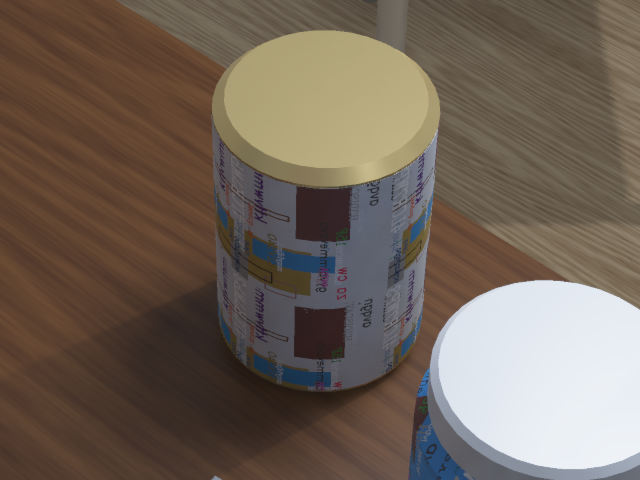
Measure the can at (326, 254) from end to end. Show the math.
Actual size ≈ 12.6 cm
Endpoints: (326, 30), (326, 391)
Size in pixels = 391 - 30 = 361 px
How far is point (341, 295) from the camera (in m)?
0.60
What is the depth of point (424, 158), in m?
0.58
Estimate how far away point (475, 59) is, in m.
2.05
